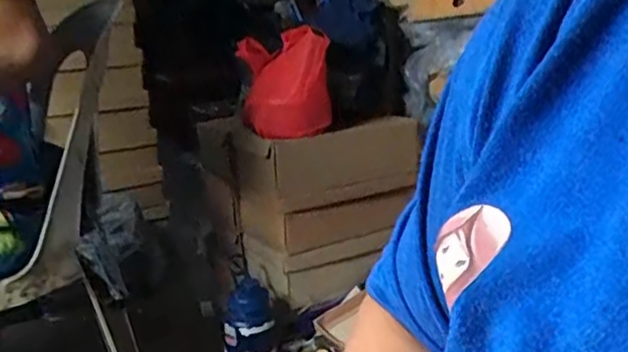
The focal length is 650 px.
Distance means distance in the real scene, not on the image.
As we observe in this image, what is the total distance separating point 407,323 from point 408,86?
98.4 centimetres

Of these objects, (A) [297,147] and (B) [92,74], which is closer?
(B) [92,74]

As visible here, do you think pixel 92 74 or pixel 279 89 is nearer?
pixel 92 74

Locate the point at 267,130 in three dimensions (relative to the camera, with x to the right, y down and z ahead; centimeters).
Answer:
(-7.8, -7.7, 108.6)

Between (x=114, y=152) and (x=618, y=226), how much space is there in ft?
5.845

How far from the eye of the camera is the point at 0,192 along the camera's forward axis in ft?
2.783

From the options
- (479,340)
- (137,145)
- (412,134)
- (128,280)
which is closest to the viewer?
(479,340)

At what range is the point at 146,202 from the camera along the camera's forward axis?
1.838 metres

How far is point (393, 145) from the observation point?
1219 mm

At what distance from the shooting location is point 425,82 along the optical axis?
50.43 inches

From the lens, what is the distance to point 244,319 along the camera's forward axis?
1.062 metres

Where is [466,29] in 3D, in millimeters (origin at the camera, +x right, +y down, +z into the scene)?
(257, -248, 1090)

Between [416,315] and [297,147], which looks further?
[297,147]

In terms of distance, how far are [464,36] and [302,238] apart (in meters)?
0.448

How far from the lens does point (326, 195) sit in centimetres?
113.6

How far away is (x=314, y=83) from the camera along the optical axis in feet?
3.608

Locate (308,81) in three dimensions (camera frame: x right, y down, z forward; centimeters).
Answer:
(-1.0, -15.9, 108.8)

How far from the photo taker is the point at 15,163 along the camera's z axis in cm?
85.1

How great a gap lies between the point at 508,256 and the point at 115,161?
1747 millimetres

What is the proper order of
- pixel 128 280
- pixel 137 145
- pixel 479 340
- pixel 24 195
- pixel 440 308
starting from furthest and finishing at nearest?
pixel 137 145 > pixel 128 280 > pixel 24 195 > pixel 440 308 > pixel 479 340

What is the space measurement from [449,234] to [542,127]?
0.050 meters

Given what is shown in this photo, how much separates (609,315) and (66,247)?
879 mm

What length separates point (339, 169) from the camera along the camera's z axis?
1.147m
